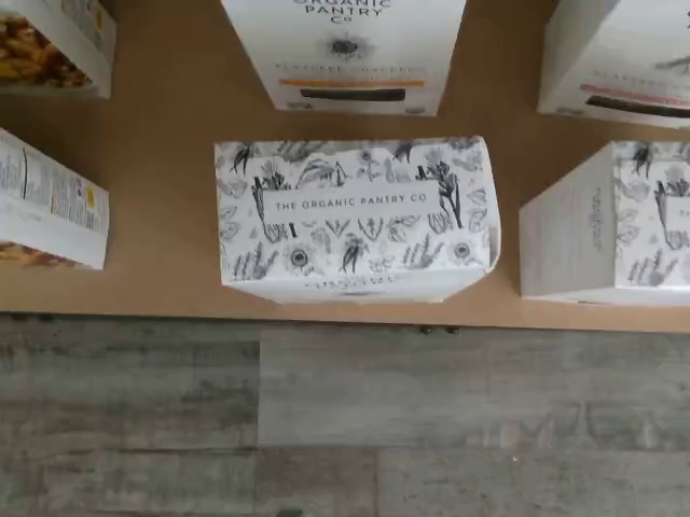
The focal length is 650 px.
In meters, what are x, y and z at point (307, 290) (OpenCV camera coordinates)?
(-0.024, 0.010, 0.329)

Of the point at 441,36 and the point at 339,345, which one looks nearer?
the point at 441,36

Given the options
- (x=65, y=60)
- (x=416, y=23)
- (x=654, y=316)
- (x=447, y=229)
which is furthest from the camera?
(x=654, y=316)

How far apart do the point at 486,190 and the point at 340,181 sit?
0.06 metres

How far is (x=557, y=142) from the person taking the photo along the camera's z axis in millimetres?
471

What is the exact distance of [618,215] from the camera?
0.28 metres

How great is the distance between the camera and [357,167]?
28.1 centimetres

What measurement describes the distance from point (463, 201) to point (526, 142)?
219 millimetres

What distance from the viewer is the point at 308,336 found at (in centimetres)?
53.5

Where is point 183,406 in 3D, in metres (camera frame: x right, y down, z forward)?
(-0.139, 0.111, 0.530)

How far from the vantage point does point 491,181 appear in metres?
0.28

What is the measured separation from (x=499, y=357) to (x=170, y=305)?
0.855ft

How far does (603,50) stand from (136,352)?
0.41 meters

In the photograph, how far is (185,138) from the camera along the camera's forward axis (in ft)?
1.57

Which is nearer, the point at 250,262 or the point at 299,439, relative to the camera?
the point at 250,262

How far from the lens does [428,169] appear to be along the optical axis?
278mm

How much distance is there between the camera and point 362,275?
0.938 feet

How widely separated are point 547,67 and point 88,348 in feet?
1.37

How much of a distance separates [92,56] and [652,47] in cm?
35.2

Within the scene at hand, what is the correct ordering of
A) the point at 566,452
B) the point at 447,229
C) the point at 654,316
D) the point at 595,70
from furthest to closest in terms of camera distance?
the point at 566,452
the point at 654,316
the point at 595,70
the point at 447,229

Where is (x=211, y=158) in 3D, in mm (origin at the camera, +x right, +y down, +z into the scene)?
(-104, -82, 476)

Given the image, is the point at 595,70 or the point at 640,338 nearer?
the point at 595,70

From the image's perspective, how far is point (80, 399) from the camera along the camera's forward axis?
53.3cm
